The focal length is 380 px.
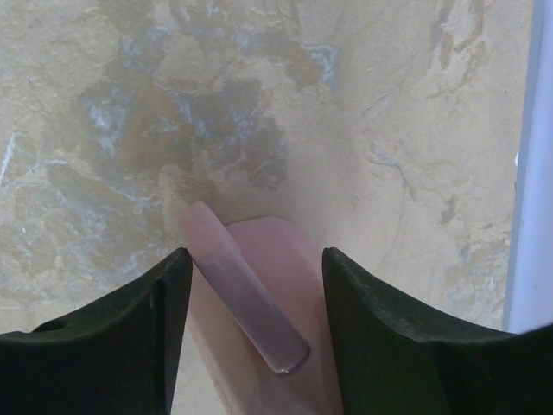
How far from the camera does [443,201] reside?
0.271 meters

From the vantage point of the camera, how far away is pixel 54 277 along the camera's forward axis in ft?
0.540

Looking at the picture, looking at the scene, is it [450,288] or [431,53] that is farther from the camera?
[450,288]

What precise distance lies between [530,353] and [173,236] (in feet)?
0.534

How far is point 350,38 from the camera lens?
17.8 centimetres

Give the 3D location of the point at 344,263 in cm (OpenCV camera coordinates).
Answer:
(2.1, 1.8, 12.0)

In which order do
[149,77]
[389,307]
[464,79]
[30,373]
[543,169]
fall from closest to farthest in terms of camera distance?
[30,373] → [389,307] → [149,77] → [464,79] → [543,169]

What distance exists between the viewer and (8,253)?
0.151 m

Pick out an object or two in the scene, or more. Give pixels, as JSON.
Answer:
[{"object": "pale pink mug", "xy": [268, 286]}]

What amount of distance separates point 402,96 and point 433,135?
0.135 ft

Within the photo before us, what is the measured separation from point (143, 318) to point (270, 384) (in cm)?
6.0

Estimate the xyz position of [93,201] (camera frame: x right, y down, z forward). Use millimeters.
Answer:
(-79, -2, 158)

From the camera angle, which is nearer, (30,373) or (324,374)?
(30,373)

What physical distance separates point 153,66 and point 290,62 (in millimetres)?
61

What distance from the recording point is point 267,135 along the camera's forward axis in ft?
0.595

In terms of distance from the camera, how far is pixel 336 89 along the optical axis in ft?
0.616

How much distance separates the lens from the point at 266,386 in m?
0.126

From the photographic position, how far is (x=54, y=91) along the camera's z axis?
0.133 meters
